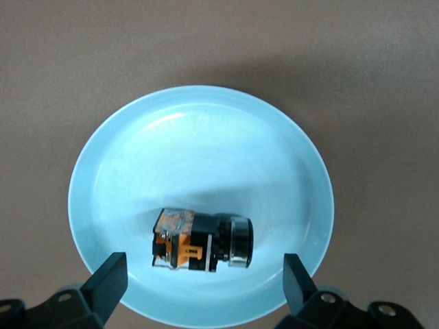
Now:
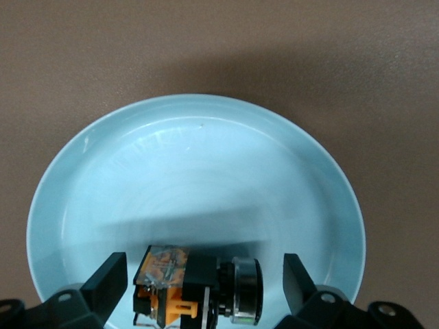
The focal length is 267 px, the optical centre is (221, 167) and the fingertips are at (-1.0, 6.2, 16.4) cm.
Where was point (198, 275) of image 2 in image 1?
[202, 227]
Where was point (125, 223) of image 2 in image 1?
[142, 191]
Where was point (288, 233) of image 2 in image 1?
[274, 199]
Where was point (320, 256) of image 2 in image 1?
[299, 219]
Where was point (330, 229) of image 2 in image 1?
[307, 198]
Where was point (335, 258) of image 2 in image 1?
[311, 225]
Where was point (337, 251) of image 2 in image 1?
[312, 220]
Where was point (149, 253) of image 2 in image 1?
[163, 213]
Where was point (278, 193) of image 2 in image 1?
[267, 167]
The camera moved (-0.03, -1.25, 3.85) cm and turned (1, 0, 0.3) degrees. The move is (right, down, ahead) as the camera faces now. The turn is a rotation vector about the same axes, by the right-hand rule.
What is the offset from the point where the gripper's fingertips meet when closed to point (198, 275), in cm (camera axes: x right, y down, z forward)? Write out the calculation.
Match in image 1: (202, 227)
Lens distortion: small
Corrected for the turn = (202, 227) rotated by (-1, 0, -0.3) degrees = (202, 232)
Disparity in y = 232 - 275 = -43 px
Pixels from centre = 232 - 167 = 65 px
Depth = (focal length * move down - pixels from centre * move ahead) / disparity = (267 * (-1.25) - 65 * 3.85) / (-43) = (-333.75 - 250.25) / (-43) = -584 / (-43) = 13.6 cm
Right of the camera = (x - centre x) * depth / focal length = (198 - 221) * 13.6 / 267 = -1.2 cm
Down from the camera = (y - centre y) * depth / focal length = (275 - 167) * 13.6 / 267 = 5.5 cm
From the fingertips = (right, down, depth) - fingertips = (-1.2, 5.5, 13.6) - (-1.0, 6.2, 16.4) = (-0.2, -0.7, -2.8) cm
Is that point where the fingertips would close? maybe
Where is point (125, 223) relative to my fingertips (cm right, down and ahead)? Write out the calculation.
Match in image 1: (142, 191)
Lens distortion: small
Corrected for the turn = (142, 191) rotated by (-1, 0, -0.3) degrees = (142, 196)
Disparity in y = 196 - 223 = -27 px
Pixels from centre = 196 - 167 = 29 px
Depth = (focal length * move down - pixels from centre * move ahead) / disparity = (267 * (-1.25) - 29 * 3.85) / (-27) = (-333.75 - 111.65) / (-27) = -445.4 / (-27) = 16.5 cm
Right of the camera = (x - centre x) * depth / focal length = (125 - 221) * 16.5 / 267 = -5.9 cm
Down from the camera = (y - centre y) * depth / focal length = (223 - 167) * 16.5 / 267 = 3.5 cm
From the fingertips = (right, down, depth) - fingertips = (-5.9, 3.5, 16.5) - (-1.0, 6.2, 16.4) = (-4.9, -2.7, 0.1) cm
Is that point where the fingertips would close? no
